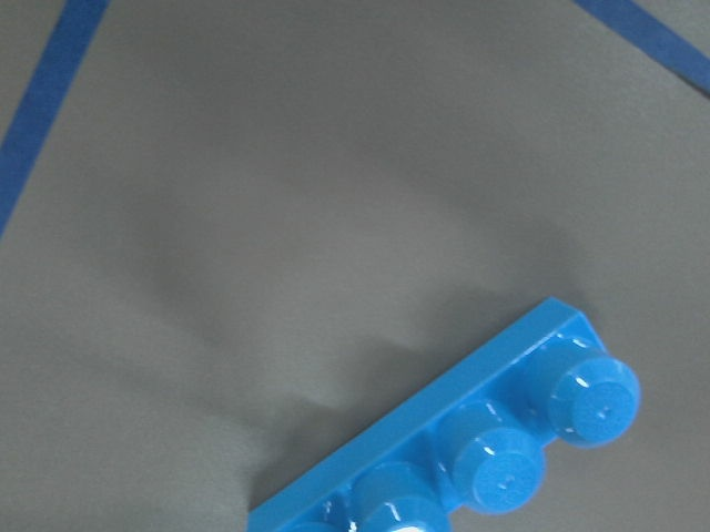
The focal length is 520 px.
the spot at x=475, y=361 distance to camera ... 7 in.
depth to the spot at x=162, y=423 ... 7 in.
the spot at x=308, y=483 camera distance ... 7 in.
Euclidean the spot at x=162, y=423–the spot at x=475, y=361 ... 4 in.
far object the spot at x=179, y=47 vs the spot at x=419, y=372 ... The spot at x=419, y=372.
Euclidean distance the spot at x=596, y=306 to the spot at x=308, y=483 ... 5 in.
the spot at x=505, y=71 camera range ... 6 in.
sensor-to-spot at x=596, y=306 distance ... 7 in.
